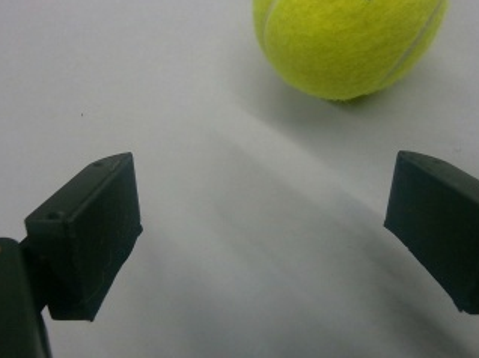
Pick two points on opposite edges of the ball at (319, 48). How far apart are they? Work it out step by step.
Actual span ≈ 5.4 cm
Endpoints: (261, 48), (427, 48)
Span in the image = 427 - 261 = 166 px
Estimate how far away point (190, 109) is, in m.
0.16
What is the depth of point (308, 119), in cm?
14.1
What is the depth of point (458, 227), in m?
0.07
